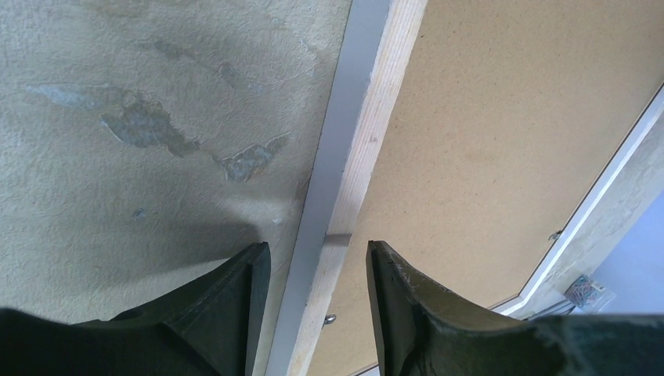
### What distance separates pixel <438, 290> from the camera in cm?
9.0 cm, roughly.

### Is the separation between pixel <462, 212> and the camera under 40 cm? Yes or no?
Yes.

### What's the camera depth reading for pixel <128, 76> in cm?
Close to 9.2 cm.

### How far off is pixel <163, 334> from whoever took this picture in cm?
The depth is 5.6 cm.

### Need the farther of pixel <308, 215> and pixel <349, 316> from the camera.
I'd go with pixel <349, 316>.

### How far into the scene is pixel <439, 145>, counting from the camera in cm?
I'd estimate 18.1 cm.

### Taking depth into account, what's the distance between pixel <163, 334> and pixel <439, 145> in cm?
About 15.8 cm, straight-line.

